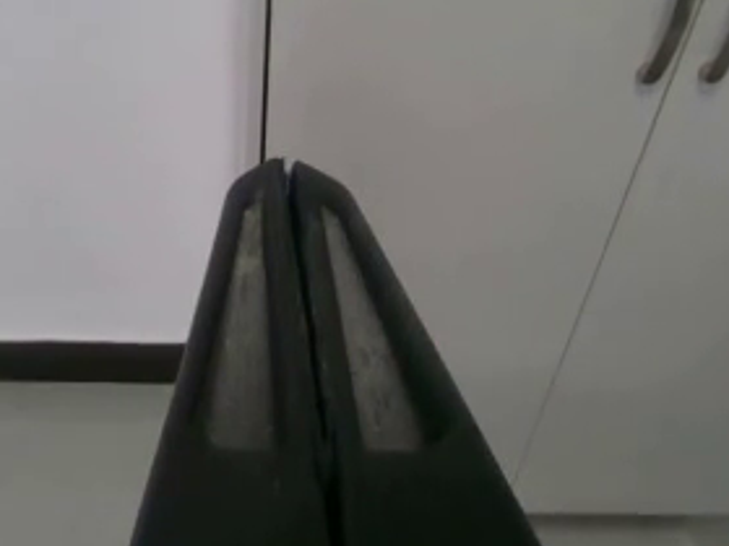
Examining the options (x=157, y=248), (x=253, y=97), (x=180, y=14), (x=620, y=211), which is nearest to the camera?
(x=253, y=97)

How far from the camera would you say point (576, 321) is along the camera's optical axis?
64.0 cm

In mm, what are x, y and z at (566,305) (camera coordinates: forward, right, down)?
(628, 135, 21)

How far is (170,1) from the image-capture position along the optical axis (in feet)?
2.253

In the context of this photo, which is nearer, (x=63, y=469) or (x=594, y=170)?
(x=594, y=170)

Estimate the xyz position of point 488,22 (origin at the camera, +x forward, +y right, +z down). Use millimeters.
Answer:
(457, 62, -131)

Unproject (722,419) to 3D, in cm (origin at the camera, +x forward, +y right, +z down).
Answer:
(73.3, 27.4, 11.4)

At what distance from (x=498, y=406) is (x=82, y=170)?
1.418 feet

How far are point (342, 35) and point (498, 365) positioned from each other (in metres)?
0.312

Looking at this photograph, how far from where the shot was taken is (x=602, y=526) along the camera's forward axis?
36.87 inches

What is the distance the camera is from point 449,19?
1.478ft

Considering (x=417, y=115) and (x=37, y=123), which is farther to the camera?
(x=37, y=123)

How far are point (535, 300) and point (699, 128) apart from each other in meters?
0.155

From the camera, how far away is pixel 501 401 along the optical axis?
2.285ft

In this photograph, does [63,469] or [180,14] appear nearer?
[180,14]

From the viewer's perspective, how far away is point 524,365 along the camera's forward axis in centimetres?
66.9

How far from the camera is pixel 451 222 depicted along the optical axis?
55.1 cm

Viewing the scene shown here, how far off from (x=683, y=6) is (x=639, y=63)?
0.040 m

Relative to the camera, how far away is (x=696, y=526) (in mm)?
924

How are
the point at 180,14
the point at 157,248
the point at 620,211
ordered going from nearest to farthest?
the point at 620,211
the point at 180,14
the point at 157,248

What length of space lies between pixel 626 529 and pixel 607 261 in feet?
1.449

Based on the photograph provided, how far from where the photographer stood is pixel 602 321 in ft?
2.099

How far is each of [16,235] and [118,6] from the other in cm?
28.3
